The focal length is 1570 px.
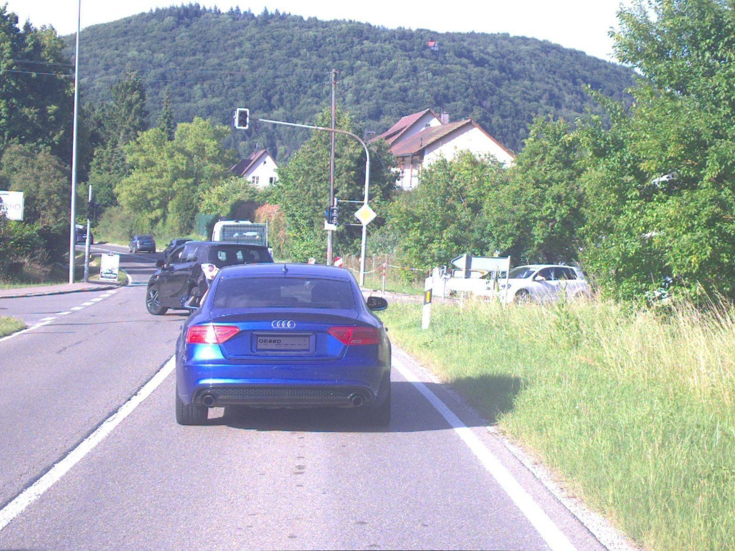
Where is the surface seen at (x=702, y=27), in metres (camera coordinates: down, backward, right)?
(-3.60, -22.89, 4.88)

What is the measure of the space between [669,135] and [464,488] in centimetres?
1332

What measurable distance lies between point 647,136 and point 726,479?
14573 millimetres

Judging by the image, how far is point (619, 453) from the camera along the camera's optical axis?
10.6 m

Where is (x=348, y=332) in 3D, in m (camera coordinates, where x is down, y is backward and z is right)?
(0.45, -12.39, -0.15)

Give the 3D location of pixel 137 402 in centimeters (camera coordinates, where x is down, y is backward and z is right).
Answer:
(122, -1529, -223)

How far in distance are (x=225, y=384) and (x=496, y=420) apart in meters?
2.99

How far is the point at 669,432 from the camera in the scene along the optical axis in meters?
11.2

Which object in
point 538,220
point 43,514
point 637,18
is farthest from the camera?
point 538,220

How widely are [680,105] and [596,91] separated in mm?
1297

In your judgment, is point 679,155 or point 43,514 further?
point 679,155

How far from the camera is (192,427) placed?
12.9 meters

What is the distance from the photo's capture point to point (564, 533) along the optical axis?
851cm

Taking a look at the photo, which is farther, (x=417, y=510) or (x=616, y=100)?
(x=616, y=100)

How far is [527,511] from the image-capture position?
9.17m

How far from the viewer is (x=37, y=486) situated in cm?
1005

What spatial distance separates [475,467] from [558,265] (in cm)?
4010

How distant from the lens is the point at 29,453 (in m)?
11.6

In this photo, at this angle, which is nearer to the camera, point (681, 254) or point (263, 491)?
point (263, 491)

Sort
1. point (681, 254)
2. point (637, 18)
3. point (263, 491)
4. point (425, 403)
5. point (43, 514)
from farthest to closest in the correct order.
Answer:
point (637, 18)
point (681, 254)
point (425, 403)
point (263, 491)
point (43, 514)

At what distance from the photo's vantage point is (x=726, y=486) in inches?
359

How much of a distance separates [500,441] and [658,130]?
11297 millimetres

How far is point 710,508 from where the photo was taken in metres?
8.41
